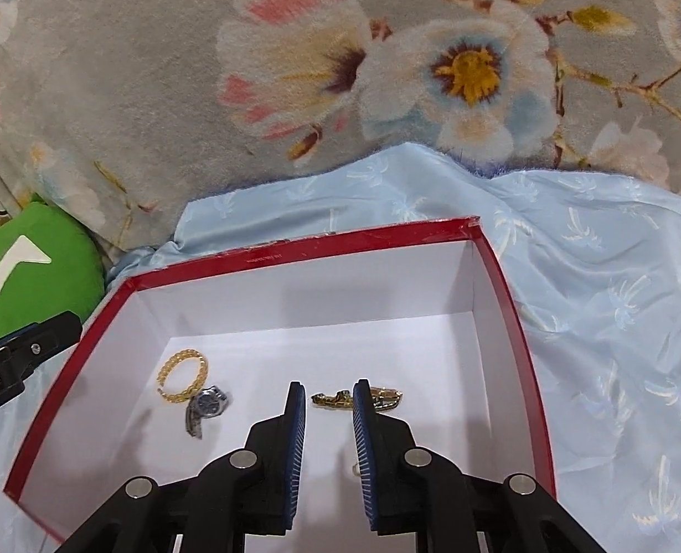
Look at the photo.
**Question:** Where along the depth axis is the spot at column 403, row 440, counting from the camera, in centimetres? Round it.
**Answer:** About 8 cm.

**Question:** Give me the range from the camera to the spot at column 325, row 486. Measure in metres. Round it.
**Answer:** About 0.19 m.

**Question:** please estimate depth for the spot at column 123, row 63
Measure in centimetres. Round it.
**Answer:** About 28 cm.

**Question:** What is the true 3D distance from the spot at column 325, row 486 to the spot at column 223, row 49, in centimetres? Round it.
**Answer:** About 39 cm.

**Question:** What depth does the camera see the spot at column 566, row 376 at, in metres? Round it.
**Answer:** About 0.19 m.

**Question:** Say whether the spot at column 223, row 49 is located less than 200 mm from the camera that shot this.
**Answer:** No.

